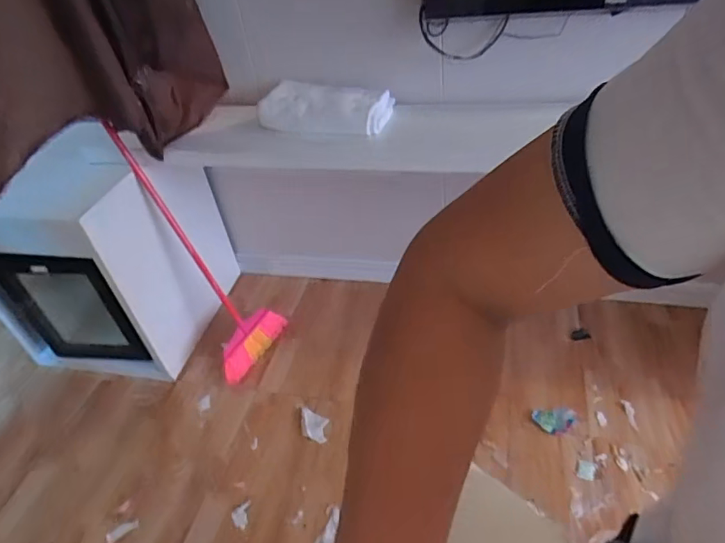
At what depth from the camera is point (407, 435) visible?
30.1cm

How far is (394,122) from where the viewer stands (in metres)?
1.426

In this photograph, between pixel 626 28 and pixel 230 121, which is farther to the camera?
pixel 230 121

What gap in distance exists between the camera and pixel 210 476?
4.886 ft

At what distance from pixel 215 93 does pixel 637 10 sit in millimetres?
1220

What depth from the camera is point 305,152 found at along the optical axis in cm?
141.5

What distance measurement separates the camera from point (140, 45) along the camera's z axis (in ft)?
4.438

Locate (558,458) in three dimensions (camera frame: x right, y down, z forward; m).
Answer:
(0.545, 0.520, 1.400)

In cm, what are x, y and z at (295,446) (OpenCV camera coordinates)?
(-20.3, 53.2, 152.7)

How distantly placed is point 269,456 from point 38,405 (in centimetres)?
79.7

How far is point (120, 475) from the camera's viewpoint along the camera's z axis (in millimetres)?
1516

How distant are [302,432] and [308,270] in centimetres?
70.5

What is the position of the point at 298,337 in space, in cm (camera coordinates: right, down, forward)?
(-22.2, 22.8, 174.8)

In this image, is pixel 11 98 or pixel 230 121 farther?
pixel 230 121

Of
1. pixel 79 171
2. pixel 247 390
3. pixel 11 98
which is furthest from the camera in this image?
pixel 247 390

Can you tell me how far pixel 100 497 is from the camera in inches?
57.33

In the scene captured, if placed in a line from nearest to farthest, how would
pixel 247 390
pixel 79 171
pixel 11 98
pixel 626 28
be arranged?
pixel 11 98 → pixel 626 28 → pixel 79 171 → pixel 247 390

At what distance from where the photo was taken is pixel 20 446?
5.056 feet

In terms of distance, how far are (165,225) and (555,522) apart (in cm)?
138.0

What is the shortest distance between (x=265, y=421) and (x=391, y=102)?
3.492 feet

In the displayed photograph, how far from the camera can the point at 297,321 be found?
1785mm

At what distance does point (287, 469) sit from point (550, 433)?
77.6cm
